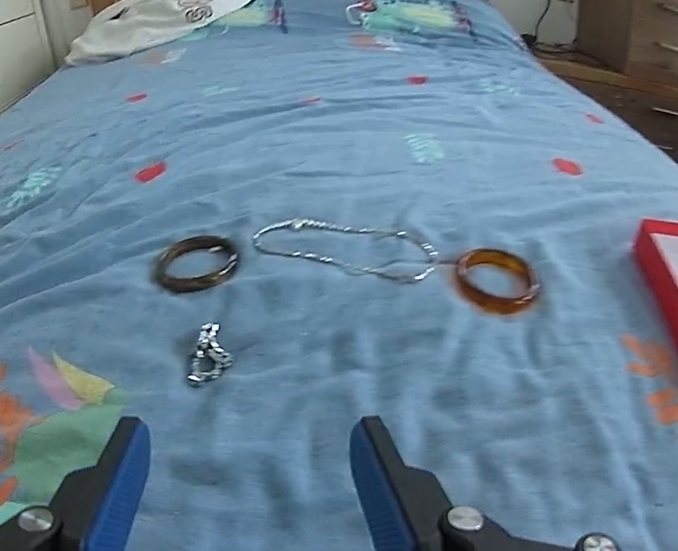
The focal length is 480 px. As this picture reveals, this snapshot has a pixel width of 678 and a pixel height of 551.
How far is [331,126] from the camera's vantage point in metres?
0.661

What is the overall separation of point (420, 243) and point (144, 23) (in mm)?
1286

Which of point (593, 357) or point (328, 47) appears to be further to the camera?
point (328, 47)

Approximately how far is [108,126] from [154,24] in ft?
2.522

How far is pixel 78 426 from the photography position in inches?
11.04

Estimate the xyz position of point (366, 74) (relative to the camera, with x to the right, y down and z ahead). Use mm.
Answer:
(66, -396, 894)

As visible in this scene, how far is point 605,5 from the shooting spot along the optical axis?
148.2 cm

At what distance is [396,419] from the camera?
0.981ft

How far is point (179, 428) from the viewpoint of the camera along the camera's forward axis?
288 millimetres

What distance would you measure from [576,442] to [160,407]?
28.2 cm

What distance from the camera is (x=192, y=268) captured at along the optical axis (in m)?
0.407

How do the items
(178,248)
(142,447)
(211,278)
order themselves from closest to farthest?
(142,447), (211,278), (178,248)

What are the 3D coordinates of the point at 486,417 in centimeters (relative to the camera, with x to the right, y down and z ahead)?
(10.0, 9.1, 29.6)

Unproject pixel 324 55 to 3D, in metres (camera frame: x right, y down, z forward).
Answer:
(-0.016, -0.507, 1.025)

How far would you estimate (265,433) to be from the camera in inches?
11.38

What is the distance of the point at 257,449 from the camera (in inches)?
11.04

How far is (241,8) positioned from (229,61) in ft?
1.508

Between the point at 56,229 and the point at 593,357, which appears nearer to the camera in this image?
the point at 593,357

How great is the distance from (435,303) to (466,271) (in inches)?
2.08

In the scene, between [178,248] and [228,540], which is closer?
[228,540]

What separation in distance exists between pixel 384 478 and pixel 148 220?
42.7cm

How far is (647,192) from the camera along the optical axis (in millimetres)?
547

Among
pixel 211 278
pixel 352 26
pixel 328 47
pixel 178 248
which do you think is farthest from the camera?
pixel 352 26
